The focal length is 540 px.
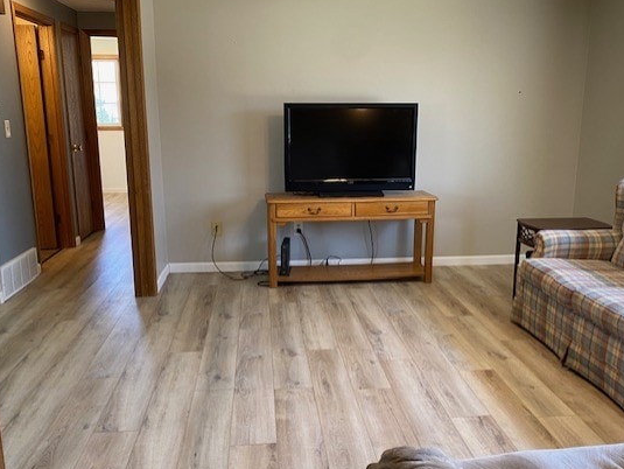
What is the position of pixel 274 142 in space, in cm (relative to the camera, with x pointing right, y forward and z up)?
(-30, 431, 73)

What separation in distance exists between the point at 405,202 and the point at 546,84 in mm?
1647

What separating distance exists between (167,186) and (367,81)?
1815mm

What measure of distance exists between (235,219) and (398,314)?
1621mm

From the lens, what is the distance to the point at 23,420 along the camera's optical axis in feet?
7.83

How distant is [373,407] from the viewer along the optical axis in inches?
96.9

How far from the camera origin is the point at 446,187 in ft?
14.9

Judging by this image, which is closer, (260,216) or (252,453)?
(252,453)

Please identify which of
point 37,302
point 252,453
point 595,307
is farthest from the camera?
point 37,302

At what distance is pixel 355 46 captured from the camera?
4217 millimetres

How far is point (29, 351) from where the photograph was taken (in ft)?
10.1

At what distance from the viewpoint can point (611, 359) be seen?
2.47 m

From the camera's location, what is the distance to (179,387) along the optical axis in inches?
105

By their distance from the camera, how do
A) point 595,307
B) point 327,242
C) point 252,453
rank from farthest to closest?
point 327,242
point 595,307
point 252,453

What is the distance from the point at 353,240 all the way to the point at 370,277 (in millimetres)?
477

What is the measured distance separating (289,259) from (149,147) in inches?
53.2

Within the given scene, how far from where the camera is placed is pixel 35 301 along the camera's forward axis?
3880 millimetres

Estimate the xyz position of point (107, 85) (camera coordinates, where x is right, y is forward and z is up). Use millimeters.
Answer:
(-3326, 8870, 2428)

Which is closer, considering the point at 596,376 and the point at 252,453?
the point at 252,453

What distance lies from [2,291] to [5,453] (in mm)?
2015

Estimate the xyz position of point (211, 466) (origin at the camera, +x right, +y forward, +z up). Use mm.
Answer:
(-381, 2066, -882)

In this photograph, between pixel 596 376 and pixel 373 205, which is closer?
pixel 596 376

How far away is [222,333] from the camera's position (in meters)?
3.32
